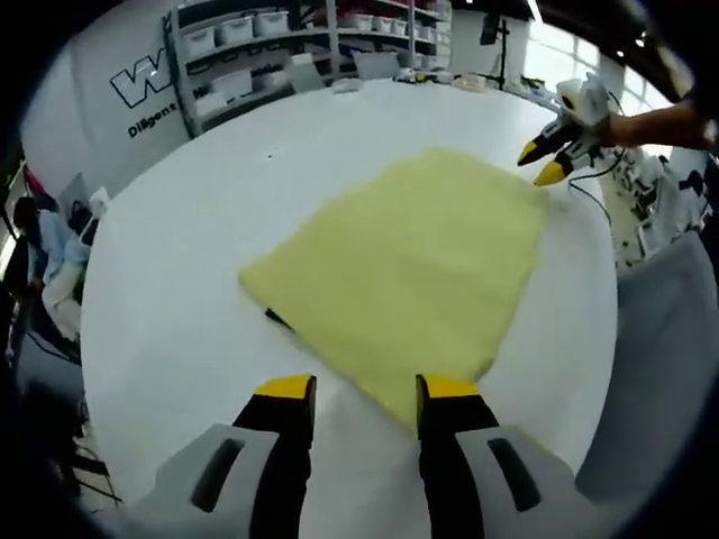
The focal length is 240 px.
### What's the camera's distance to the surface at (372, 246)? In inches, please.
9.0 in or so.

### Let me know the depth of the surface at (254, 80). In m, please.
The camera is 1.705 m from the surface at (254, 80).

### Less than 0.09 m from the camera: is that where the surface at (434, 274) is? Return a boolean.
False

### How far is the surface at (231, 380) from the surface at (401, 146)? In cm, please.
I get 41.2 cm.

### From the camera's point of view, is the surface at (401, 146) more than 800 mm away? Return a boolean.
False

